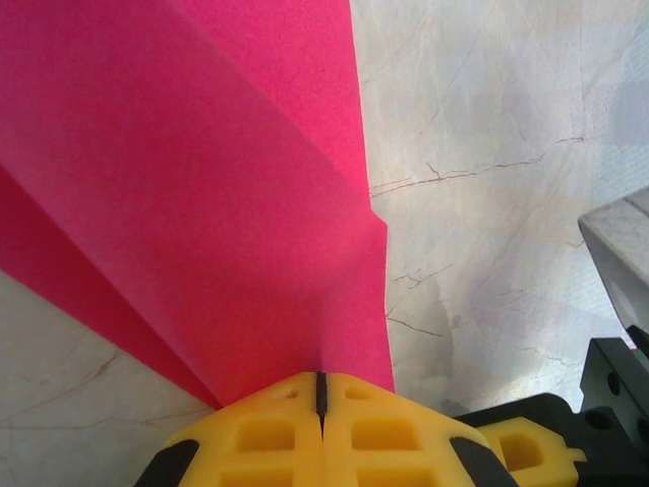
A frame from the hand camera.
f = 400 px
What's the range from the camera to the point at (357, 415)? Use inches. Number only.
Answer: 2.8
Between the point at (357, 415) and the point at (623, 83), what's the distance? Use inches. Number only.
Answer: 7.7
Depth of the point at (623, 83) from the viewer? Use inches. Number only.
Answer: 7.0
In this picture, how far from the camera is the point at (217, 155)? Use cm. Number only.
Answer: 6.6
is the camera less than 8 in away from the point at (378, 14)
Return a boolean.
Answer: true
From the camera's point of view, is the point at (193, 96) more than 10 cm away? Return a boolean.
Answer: false
